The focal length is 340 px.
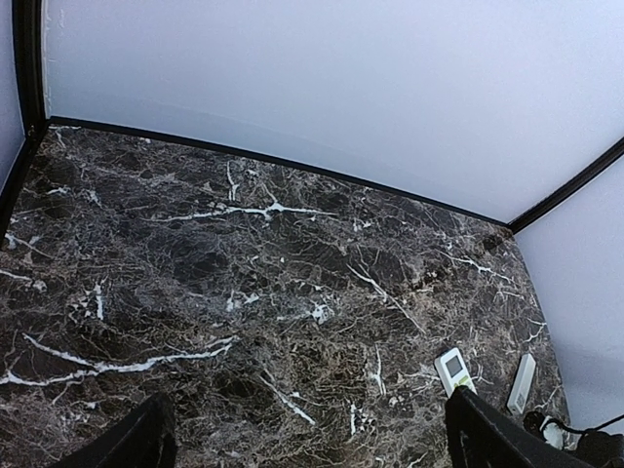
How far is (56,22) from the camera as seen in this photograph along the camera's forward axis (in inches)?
10.86

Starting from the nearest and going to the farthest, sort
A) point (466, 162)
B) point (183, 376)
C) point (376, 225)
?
point (183, 376) → point (376, 225) → point (466, 162)

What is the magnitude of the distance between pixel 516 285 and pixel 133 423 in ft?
2.85

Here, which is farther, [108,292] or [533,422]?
[533,422]

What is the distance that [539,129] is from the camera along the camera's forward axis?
1.839ft

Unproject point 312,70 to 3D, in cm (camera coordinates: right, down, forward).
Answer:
(1.2, -22.6, 42.3)

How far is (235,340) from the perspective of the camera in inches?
13.91

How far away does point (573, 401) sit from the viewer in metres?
0.61

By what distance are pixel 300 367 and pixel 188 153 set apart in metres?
0.33

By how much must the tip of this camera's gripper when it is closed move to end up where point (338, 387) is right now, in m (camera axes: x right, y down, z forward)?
(0.040, 0.132, 0.287)

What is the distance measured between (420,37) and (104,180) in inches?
18.15

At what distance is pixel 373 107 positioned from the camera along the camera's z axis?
0.49 m

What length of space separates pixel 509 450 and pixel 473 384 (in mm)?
532

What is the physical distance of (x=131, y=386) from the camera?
276 mm

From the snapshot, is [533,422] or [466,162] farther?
[466,162]

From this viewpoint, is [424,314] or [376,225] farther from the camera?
[376,225]

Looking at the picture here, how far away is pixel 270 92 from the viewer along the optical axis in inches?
17.50

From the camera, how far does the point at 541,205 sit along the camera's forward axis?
82.1cm

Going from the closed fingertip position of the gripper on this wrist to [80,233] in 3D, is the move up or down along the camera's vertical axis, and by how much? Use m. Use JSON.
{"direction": "up", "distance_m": 0.056}

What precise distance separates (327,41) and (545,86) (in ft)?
1.39

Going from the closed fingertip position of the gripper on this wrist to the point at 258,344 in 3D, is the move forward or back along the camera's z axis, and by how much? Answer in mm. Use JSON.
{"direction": "forward", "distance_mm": 272}

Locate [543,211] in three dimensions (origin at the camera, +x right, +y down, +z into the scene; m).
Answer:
(0.715, -0.073, 0.819)

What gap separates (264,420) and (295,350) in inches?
3.67

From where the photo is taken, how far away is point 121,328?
30.0 centimetres

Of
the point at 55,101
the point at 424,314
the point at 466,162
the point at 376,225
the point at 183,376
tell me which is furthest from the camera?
the point at 466,162

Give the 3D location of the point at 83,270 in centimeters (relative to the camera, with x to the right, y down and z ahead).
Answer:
(-23.8, 3.8, 30.7)

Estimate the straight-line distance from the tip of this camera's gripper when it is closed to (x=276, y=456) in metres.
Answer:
0.28
